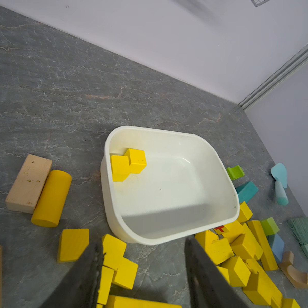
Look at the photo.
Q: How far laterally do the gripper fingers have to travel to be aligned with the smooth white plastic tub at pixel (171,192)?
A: 6.2cm to the right.
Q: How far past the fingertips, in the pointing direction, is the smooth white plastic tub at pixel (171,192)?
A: Roughly 20.3cm.
